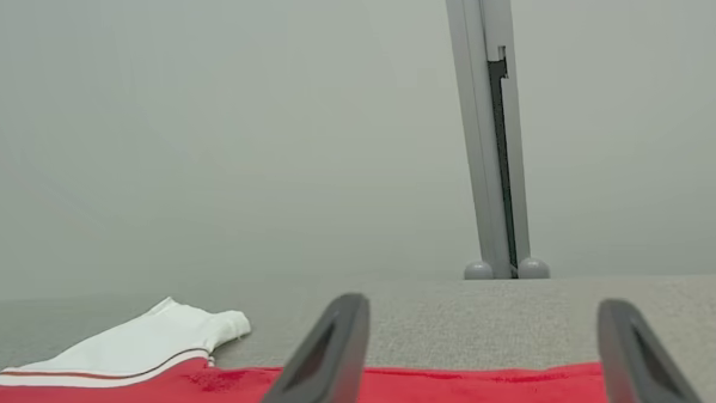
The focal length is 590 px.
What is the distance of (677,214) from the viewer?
0.627 meters

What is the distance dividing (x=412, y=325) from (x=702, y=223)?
1.411ft

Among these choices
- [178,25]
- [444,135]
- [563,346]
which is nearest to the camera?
[563,346]

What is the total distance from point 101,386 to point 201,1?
1.647 feet

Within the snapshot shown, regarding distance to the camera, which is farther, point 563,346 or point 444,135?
point 444,135

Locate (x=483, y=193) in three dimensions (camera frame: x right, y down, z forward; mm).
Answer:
(152, -12, 711)

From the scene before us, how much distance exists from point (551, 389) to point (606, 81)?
17.11 inches

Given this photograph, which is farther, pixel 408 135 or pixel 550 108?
pixel 408 135

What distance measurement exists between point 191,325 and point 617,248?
1.589ft

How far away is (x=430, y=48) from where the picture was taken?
2.213 feet

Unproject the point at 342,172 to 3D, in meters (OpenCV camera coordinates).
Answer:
(-0.017, -0.035, 0.768)

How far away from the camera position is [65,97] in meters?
0.880

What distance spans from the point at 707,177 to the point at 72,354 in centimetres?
62.0

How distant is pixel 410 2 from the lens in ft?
2.185

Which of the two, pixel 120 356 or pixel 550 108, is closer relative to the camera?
pixel 120 356

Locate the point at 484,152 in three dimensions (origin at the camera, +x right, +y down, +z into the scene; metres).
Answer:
(0.149, -0.060, 0.694)

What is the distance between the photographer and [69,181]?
934 millimetres

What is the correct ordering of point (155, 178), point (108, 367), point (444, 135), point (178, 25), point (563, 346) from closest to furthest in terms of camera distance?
point (563, 346) < point (108, 367) < point (444, 135) < point (178, 25) < point (155, 178)

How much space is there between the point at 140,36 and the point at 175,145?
0.133 m

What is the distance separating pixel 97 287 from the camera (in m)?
0.997

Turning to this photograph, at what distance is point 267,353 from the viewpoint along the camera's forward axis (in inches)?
15.41

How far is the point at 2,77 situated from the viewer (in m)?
0.905

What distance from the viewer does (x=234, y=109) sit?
0.792m
